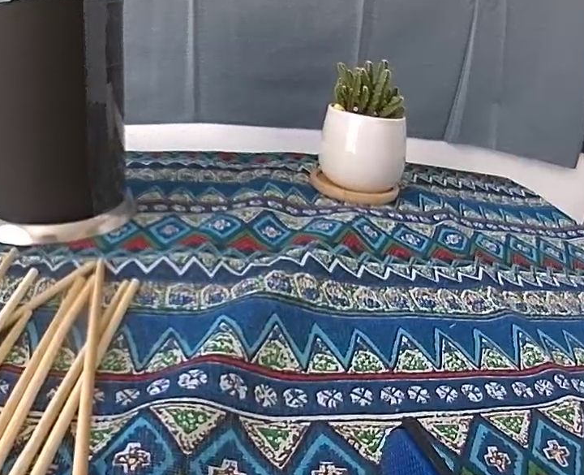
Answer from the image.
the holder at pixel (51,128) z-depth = 11.1 in.
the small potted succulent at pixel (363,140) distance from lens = 16.4 in.
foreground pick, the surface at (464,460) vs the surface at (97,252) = The surface at (464,460).
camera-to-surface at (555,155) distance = 27.5 in.
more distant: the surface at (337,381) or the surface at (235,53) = The surface at (235,53).
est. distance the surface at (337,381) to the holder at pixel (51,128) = 8.9 in.
